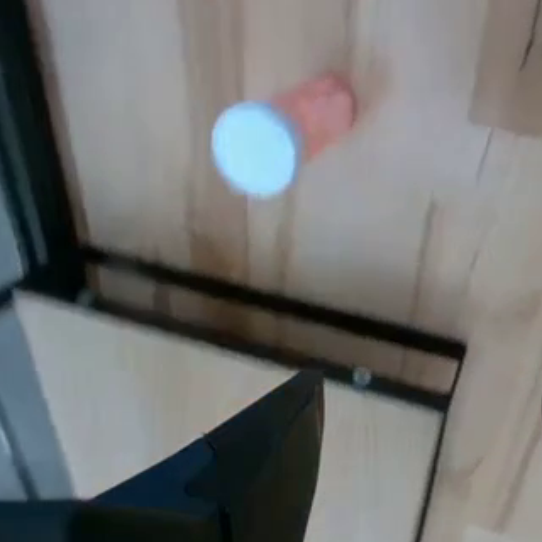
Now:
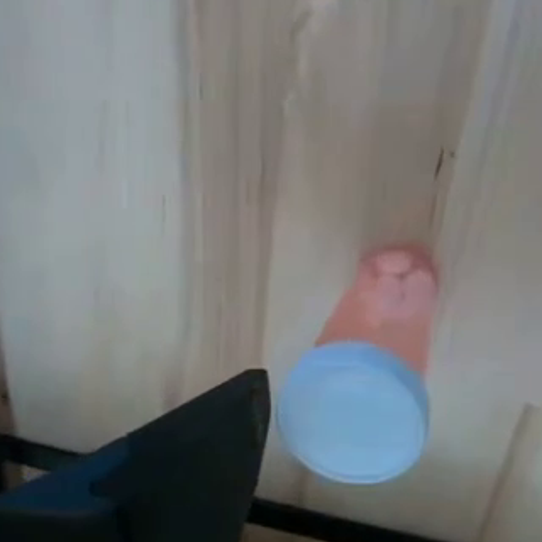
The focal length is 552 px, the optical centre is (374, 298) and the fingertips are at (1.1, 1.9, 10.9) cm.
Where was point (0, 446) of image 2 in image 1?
[83, 253]
